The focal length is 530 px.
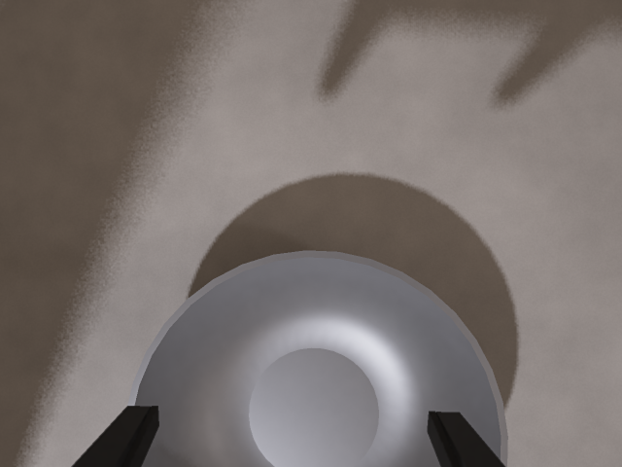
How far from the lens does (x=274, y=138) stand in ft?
0.913

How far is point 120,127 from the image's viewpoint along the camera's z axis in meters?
0.279

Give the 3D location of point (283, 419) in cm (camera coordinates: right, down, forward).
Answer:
(-1.4, 9.4, 26.7)

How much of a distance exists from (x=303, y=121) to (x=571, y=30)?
14.9cm

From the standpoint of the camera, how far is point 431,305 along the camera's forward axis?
231mm

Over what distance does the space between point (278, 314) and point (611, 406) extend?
0.176m

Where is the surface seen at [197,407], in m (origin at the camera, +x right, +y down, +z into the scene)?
(-0.056, 0.085, 0.258)

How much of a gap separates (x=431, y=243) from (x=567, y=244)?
70 millimetres

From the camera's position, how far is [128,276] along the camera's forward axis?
275 mm

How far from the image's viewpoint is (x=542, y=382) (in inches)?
10.69

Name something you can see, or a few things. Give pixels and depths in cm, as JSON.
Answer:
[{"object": "bowl", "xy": [313, 369], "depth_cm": 26.8}]

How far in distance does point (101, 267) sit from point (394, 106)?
0.176 m

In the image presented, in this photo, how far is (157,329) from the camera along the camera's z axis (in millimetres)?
273

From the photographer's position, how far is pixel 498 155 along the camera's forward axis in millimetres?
277

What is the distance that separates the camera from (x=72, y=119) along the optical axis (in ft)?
0.915
